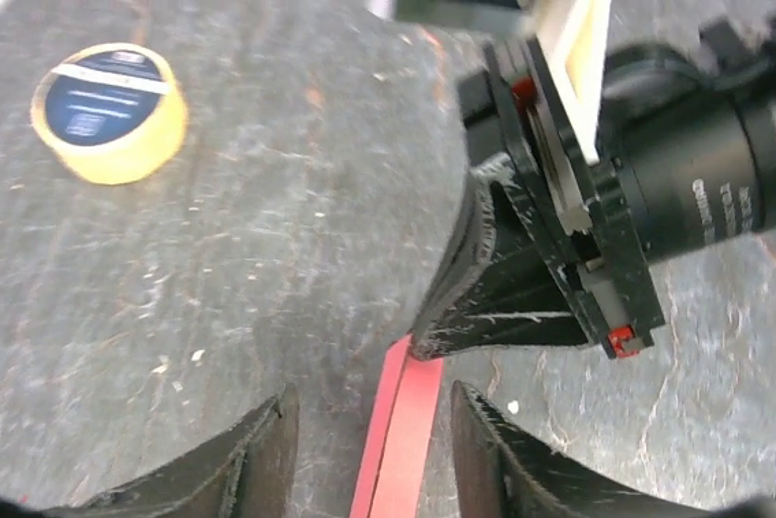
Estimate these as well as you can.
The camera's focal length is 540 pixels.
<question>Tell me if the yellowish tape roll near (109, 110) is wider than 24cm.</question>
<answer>Nope</answer>
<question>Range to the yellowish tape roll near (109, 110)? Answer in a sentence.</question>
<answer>The distance from the camera to the yellowish tape roll near (109, 110) is 38.7cm.</answer>
